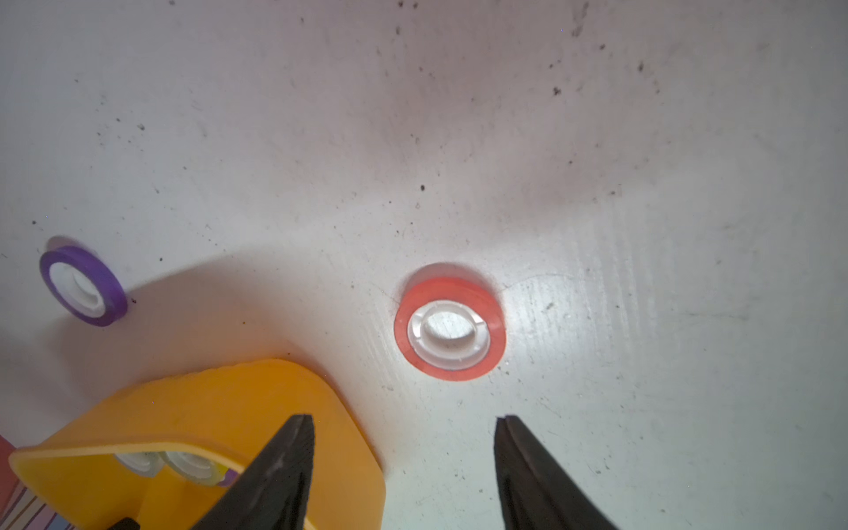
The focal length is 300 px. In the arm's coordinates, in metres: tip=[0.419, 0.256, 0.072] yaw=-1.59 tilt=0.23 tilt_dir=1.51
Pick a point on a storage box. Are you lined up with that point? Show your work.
Storage box: pixel (220, 403)
Going straight down, the gripper lands at: (441, 320)
Gap right in the picture ≈ -0.107 m
Gap up in the picture ≈ -0.039 m
Picture right, in the arm's axes = (cos(yaw), sin(yaw)) = (cos(-1.59), sin(-1.59)) = (-0.019, -1.000)
Picture up, in the arm's axes = (-sin(yaw), cos(yaw)) = (1.000, -0.019)
Move = gap right × picture right + gap up × picture up = -0.107 × (-0.019, -1.000) + (-0.039) × (1.000, -0.019) = (-0.037, 0.108) m
Goal = tip + move = (0.419, 0.256) + (-0.037, 0.108) = (0.382, 0.364) m
Length of the move = √((-0.037)² + 0.108²) = 0.114 m
Lined up (within 0.02 m)? 0.114 ≥ 0.02, so no
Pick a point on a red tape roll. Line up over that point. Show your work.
Red tape roll: pixel (449, 330)
Going straight down, the gripper lands at: (441, 320)
Gap right in the picture ≈ 0.004 m
Gap up in the picture ≈ -0.005 m
Picture right, in the arm's axes = (cos(yaw), sin(yaw)) = (cos(-1.59), sin(-1.59)) = (-0.019, -1.000)
Picture up, in the arm's axes = (-sin(yaw), cos(yaw)) = (1.000, -0.019)
Move = gap right × picture right + gap up × picture up = 0.004 × (-0.019, -1.000) + (-0.005) × (1.000, -0.019) = (-0.005, -0.004) m
Goal = tip + move = (0.419, 0.256) + (-0.005, -0.004) = (0.414, 0.252) m
Length of the move = √((-0.005)² + (-0.004)²) = 0.006 m
Lined up before moving (within 0.02 m)? 0.006 < 0.02, so yes
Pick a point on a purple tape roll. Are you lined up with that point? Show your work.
Purple tape roll: pixel (83, 284)
Going straight down, the gripper lands at: (441, 320)
Gap right in the picture ≈ -0.242 m
Gap up in the picture ≈ -0.011 m (measured parallel to the ground, though from here the point appears above the landing spot)
Picture right, in the arm's axes = (cos(yaw), sin(yaw)) = (cos(-1.59), sin(-1.59)) = (-0.019, -1.000)
Picture up, in the arm's axes = (-sin(yaw), cos(yaw)) = (1.000, -0.019)
Move = gap right × picture right + gap up × picture up = -0.242 × (-0.019, -1.000) + (-0.011) × (1.000, -0.019) = (-0.006, 0.242) m
Goal = tip + move = (0.419, 0.256) + (-0.006, 0.242) = (0.413, 0.498) m
Length of the move = √((-0.006)² + 0.242²) = 0.242 m
Lined up (within 0.02 m)? 0.242 ≥ 0.02, so no
